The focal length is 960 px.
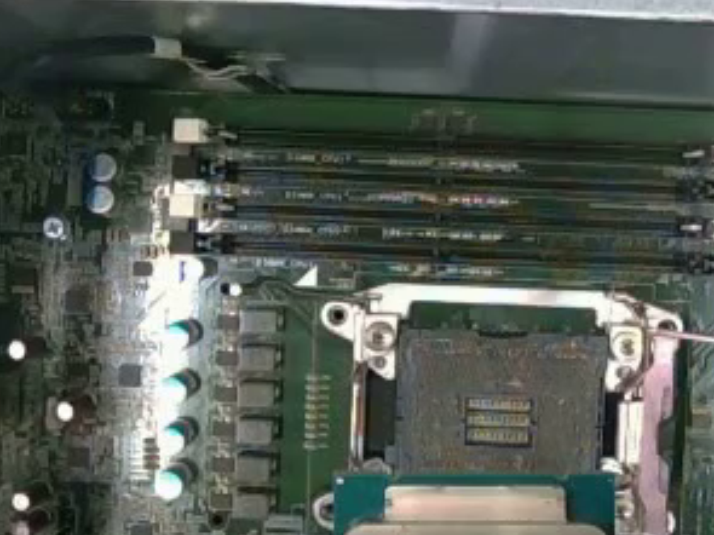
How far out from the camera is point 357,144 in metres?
0.274

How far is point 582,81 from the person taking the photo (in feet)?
0.790

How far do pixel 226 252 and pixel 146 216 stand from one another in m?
0.026

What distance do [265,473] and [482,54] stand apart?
0.133 m

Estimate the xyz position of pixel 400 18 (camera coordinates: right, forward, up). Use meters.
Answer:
(0.006, 0.132, 0.035)

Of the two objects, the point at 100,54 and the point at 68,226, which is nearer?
the point at 100,54

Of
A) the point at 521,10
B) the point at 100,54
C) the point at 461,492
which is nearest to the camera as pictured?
the point at 521,10

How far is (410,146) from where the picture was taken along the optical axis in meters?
0.272

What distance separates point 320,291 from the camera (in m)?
0.277

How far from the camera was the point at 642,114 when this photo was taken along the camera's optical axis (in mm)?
268

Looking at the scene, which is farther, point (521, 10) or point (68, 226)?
point (68, 226)

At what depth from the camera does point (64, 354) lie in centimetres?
28.4

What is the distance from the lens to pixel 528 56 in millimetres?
211

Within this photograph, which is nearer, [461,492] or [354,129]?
[461,492]

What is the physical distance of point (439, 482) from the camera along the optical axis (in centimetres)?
15.3

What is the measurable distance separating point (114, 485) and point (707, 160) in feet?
0.629

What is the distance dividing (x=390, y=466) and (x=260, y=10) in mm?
173

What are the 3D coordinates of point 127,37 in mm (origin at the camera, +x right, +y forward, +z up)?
(-53, 221, 53)

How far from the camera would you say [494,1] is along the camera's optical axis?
12.4 cm

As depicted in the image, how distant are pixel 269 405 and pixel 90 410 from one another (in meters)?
0.052

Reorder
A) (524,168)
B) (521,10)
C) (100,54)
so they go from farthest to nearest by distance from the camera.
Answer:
1. (524,168)
2. (100,54)
3. (521,10)

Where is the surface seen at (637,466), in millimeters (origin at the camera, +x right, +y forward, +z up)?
(79, 266, -55)

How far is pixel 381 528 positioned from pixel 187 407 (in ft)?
0.466
